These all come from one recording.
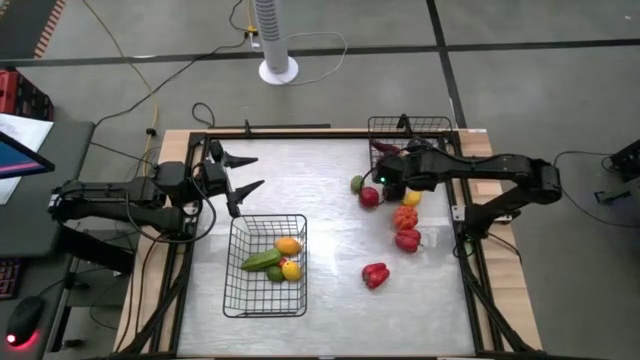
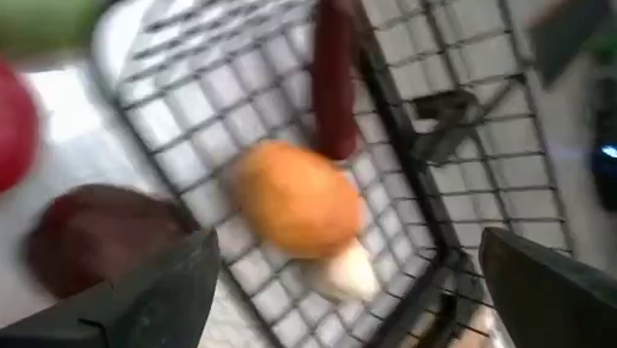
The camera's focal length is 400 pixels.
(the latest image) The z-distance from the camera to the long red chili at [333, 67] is 26.3 cm.
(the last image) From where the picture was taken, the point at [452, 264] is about 37.4 cm away.
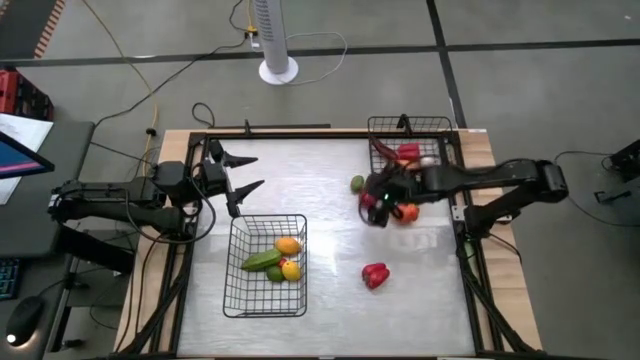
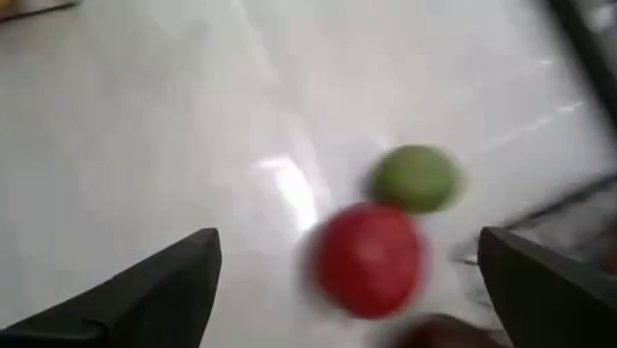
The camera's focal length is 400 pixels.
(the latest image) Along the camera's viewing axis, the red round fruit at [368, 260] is 20.4 cm out.
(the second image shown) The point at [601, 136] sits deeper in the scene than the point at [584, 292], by 259.2 cm.
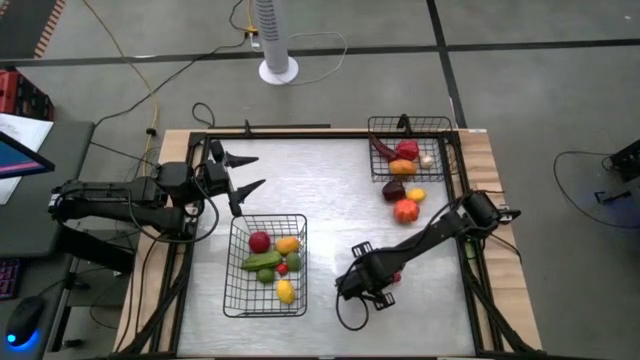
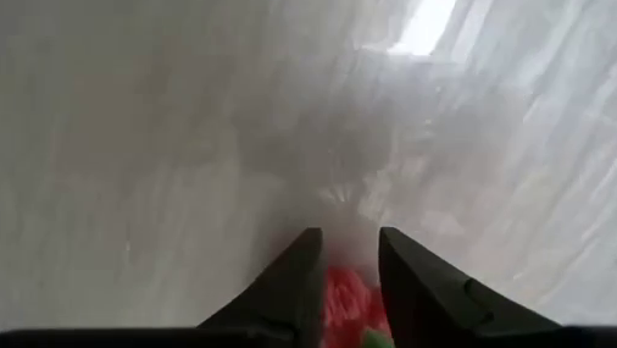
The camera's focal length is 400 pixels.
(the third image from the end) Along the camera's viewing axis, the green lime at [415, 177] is 23.9 cm out.
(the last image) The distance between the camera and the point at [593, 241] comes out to 14.3 cm.
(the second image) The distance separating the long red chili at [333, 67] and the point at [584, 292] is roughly 21.7 cm.
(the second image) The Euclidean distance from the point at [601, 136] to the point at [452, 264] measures 297.6 cm.
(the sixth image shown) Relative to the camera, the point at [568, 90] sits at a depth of 12.2 cm.
